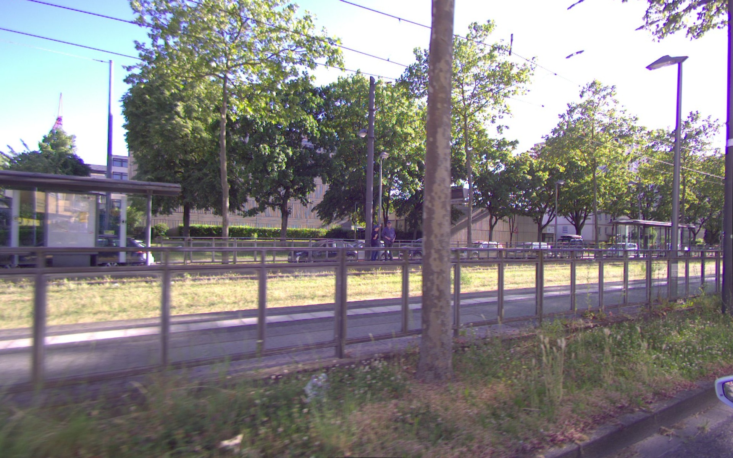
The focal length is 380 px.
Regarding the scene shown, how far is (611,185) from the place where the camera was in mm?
46036

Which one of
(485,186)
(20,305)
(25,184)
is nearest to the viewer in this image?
(20,305)

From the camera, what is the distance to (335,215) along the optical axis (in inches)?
1883

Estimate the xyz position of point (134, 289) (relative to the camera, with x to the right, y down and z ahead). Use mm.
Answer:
(-5491, 1300, 8778)

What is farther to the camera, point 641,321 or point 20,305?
point 20,305

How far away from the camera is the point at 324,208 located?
41920mm

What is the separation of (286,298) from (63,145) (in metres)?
61.6

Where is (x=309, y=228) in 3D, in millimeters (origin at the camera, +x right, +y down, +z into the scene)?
(-8183, -424, 51540)

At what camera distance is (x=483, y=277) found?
12391 millimetres

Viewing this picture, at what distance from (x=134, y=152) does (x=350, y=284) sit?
32624mm

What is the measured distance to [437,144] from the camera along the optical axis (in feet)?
10.2

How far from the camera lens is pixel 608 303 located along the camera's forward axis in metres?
5.74

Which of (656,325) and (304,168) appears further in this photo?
(304,168)

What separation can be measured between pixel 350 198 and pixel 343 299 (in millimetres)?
36689

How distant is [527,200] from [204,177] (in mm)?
35665

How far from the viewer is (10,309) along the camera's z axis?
6.32 meters

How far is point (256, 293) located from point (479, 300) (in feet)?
15.9

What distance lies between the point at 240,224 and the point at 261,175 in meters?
20.5

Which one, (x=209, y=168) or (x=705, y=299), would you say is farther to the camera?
(x=209, y=168)

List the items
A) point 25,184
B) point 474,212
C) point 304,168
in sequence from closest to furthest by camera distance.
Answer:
point 25,184 < point 304,168 < point 474,212

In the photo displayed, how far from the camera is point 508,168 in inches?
1500

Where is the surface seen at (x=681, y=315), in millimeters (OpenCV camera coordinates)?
(4934, 1277, 5947)

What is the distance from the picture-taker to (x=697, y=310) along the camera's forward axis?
6.26 metres
